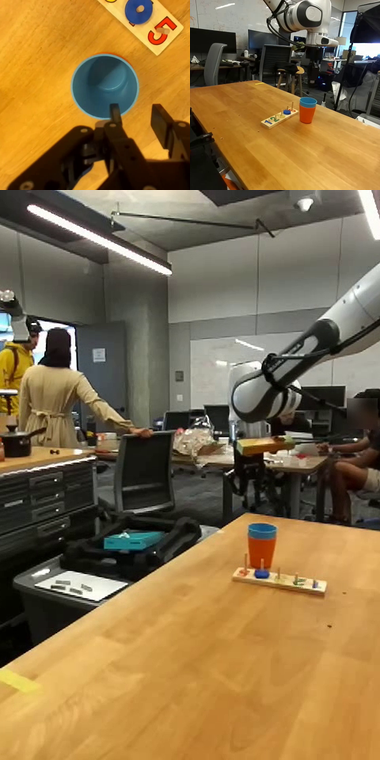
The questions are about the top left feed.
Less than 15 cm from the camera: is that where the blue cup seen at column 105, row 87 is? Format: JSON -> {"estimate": false}
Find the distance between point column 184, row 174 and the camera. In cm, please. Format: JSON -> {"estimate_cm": 8.6}
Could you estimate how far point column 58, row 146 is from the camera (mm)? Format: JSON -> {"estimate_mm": 105}
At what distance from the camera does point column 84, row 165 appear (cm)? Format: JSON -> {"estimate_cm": 11.8}
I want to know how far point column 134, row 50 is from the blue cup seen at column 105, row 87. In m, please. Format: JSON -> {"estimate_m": 0.076}
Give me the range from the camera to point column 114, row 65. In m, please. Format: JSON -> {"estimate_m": 0.305}
